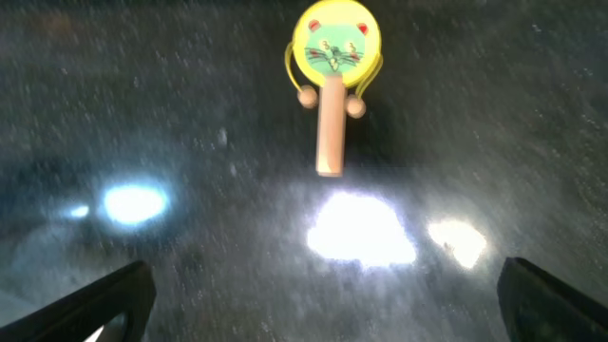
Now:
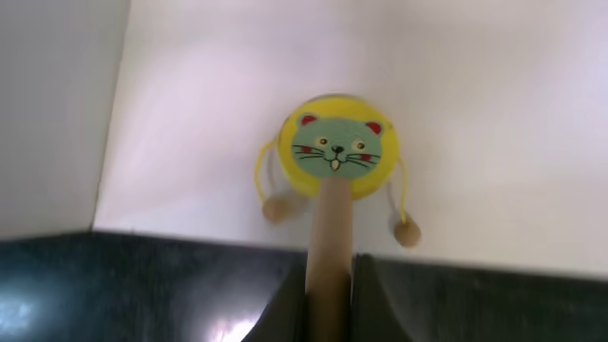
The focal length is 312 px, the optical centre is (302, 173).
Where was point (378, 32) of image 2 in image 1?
out of view
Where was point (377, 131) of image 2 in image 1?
moved
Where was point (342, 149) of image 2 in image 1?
moved
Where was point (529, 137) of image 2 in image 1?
out of view
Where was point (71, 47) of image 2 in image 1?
out of view
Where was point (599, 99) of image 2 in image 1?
out of view
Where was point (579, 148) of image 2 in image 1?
out of view
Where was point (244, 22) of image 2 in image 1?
out of view
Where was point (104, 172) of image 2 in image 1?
out of view
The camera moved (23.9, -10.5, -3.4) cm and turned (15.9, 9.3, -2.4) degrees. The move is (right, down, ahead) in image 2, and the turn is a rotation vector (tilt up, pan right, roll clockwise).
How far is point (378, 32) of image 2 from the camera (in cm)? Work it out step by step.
Same point in image 1: out of view, so can't triangulate
Depth: about 16.0 cm
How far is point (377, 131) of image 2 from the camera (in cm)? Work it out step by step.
Same point in image 1: it moved, so can't triangulate
Depth: about 14.0 cm
